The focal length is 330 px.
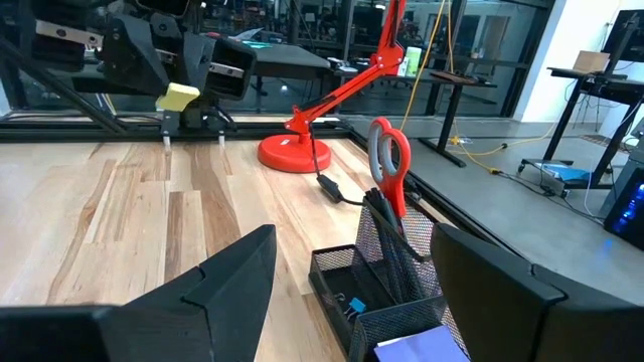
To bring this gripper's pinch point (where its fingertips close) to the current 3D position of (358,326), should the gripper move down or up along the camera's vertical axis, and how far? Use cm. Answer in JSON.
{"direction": "down", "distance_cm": 9.7}

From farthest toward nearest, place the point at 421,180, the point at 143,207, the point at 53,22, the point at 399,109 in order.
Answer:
1. the point at 399,109
2. the point at 421,180
3. the point at 143,207
4. the point at 53,22

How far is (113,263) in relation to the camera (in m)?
0.347

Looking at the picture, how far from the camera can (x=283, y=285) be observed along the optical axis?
13.93 inches

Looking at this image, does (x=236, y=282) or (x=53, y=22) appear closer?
(x=236, y=282)

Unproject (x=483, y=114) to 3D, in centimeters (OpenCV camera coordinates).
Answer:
(250.7, -109.6, 524.3)

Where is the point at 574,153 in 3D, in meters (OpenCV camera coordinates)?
(2.758, -0.320, 3.621)

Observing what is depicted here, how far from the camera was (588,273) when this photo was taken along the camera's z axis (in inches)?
74.78

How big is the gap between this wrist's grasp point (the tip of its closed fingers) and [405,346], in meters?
0.206

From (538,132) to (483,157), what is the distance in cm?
200.8

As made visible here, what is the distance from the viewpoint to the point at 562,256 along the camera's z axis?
79.30 inches

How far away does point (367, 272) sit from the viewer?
0.359 metres

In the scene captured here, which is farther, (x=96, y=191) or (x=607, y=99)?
(x=607, y=99)

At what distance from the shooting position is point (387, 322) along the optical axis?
269 millimetres

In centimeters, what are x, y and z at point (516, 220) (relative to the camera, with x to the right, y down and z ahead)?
(137.0, 28.3, 235.5)

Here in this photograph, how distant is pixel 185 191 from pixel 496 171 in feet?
10.563

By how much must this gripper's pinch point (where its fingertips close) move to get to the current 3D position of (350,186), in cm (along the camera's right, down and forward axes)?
(3.0, -1.0, 47.8)

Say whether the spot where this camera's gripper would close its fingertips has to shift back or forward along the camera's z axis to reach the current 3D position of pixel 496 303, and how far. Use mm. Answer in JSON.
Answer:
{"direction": "back", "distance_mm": 37}

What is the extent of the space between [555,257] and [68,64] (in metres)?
2.434

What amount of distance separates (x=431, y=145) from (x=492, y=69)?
227.8cm

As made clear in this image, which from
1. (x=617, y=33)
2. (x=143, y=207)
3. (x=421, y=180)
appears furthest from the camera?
(x=617, y=33)

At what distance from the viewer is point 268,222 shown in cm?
45.6

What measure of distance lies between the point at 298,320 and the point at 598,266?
2382mm

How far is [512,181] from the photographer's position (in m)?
3.013

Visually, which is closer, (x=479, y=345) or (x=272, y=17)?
(x=479, y=345)

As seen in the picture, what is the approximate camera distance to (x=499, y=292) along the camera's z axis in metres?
0.071

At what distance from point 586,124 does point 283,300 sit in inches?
212.32
